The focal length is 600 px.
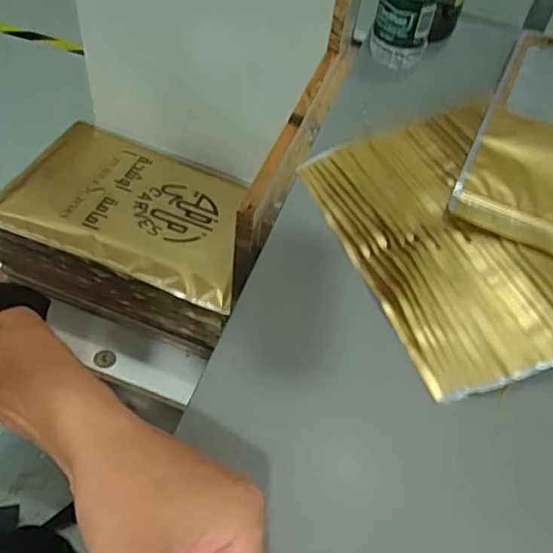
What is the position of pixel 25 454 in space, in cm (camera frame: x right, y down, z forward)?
(-42.1, 29.9, 103.0)

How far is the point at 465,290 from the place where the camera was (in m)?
0.438

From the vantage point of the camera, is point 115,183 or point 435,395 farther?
point 115,183

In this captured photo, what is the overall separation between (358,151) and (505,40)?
0.292 meters

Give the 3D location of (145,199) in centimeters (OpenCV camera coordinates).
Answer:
(-17.6, -10.4, 82.1)

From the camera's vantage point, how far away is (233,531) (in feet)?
0.916

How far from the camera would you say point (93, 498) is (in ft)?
0.888

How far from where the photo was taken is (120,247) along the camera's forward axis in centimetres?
76.4

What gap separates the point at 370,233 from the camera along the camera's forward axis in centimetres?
46.6

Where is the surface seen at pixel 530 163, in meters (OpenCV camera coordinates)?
(0.214, -0.095, 0.496)

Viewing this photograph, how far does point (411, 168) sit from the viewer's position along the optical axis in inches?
19.78

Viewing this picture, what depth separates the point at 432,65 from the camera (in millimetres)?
649

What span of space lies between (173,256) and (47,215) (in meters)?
0.170

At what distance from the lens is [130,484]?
27.5cm

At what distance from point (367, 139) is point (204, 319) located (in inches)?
13.22

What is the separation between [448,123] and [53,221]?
1.656 feet

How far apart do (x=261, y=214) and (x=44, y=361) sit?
24.5 cm

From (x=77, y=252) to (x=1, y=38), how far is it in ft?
4.182

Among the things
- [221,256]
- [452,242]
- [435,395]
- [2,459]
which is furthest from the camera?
[2,459]

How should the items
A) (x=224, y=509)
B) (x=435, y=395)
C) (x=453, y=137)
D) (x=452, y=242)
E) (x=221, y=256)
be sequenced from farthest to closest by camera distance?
(x=221, y=256) → (x=453, y=137) → (x=452, y=242) → (x=435, y=395) → (x=224, y=509)

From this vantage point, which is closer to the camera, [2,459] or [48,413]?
[48,413]

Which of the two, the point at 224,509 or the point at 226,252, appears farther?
the point at 226,252

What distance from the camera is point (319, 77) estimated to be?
1.960 ft
